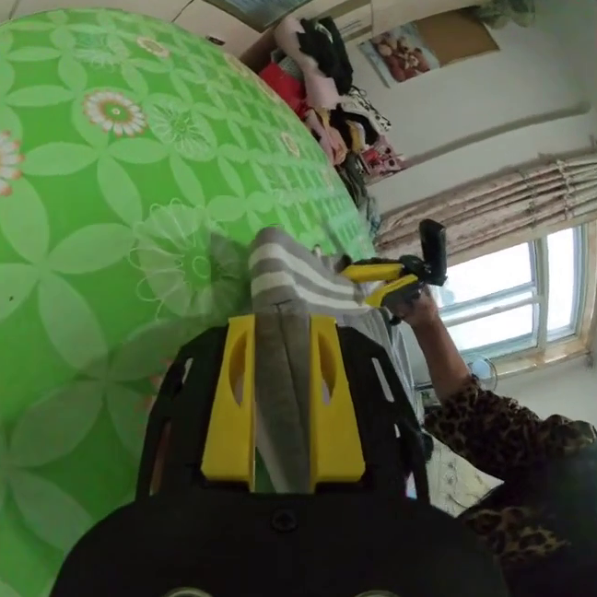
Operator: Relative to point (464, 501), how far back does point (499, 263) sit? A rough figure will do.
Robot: ~55 cm
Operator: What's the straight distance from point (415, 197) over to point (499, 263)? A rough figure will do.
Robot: ~134 cm
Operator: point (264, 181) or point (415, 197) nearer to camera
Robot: point (264, 181)
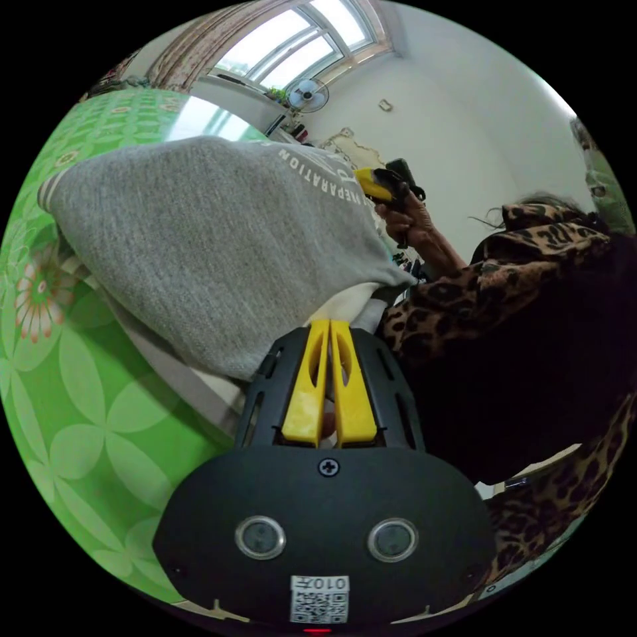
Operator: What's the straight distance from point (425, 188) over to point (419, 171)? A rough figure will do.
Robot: ~25 cm
